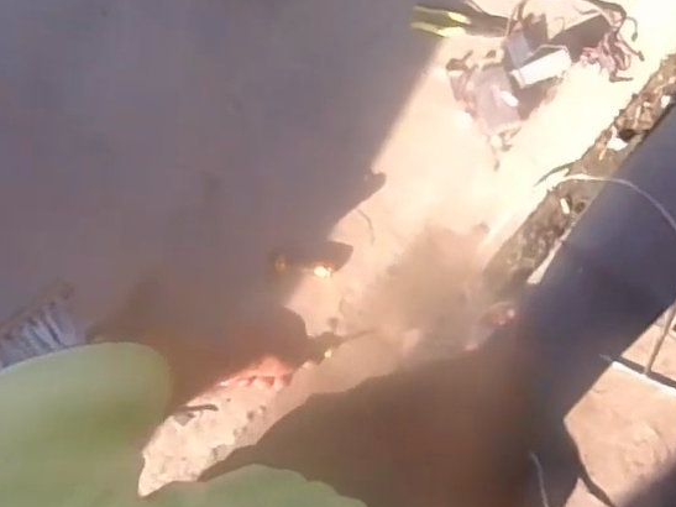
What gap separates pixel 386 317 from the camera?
1461mm

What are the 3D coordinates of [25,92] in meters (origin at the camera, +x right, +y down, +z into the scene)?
(-0.703, -0.379, 1.774)

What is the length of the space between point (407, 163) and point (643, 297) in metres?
0.555

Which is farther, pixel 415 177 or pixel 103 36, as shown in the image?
pixel 103 36

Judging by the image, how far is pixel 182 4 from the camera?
1.603 m

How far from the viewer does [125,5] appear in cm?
166.0

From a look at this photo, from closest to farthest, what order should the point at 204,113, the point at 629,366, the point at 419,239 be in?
the point at 629,366
the point at 419,239
the point at 204,113

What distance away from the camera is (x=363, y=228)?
4.871 ft

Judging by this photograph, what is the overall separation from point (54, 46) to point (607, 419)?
1.476 meters

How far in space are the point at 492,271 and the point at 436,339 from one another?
180 millimetres

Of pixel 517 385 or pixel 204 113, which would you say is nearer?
pixel 517 385

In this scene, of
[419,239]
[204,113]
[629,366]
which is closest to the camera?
[629,366]

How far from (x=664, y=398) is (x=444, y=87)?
0.767m

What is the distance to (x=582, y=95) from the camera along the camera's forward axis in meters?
1.353

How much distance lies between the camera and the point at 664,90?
1.352m

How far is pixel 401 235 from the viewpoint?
145.1 cm

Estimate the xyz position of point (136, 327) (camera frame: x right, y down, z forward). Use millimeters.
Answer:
(-422, 156, 1659)

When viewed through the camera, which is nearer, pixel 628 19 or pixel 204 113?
pixel 628 19

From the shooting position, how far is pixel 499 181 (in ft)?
4.489

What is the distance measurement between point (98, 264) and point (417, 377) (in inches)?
29.40

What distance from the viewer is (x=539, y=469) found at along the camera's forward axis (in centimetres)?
135.7

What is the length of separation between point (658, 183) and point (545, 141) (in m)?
0.266

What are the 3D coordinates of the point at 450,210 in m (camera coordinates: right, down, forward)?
(0.233, -0.087, 1.402)
